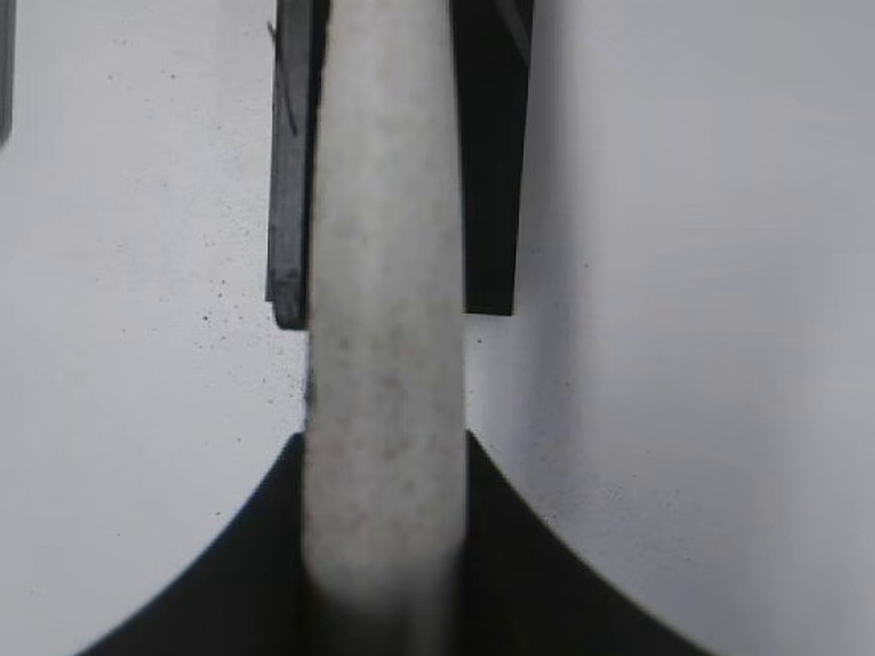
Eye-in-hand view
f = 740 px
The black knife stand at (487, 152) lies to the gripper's right.
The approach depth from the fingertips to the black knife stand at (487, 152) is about 13.2cm.
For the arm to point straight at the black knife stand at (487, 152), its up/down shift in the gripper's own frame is 3.0cm up.
